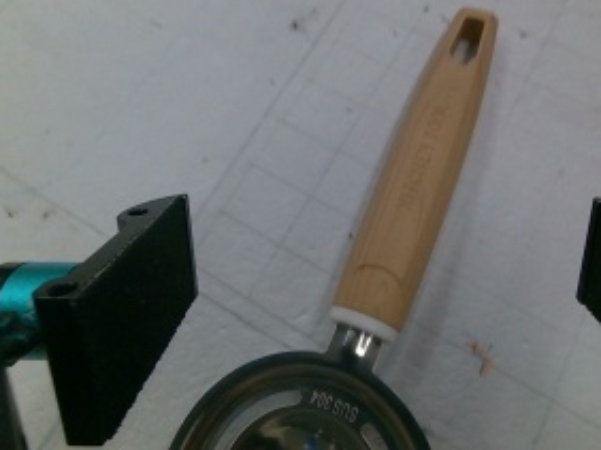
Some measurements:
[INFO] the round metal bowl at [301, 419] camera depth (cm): 12.7
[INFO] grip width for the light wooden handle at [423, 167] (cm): 2.4
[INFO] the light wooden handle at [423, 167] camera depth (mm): 143
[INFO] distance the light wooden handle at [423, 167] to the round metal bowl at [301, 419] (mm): 80
